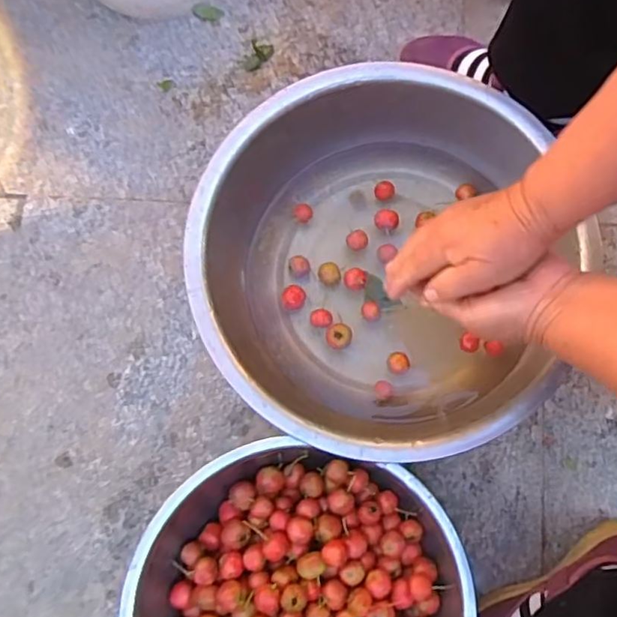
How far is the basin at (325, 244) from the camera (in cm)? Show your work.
Edge pixels: (372, 62), (372, 462)
True size ≈ 40.9 cm
Size in the image = 462 - 62 = 400 px
Focal length ≈ 580 px
Distance from the camera = focal length × true size / size in the image = 580 × 40.9 / 400 = 59.3 cm
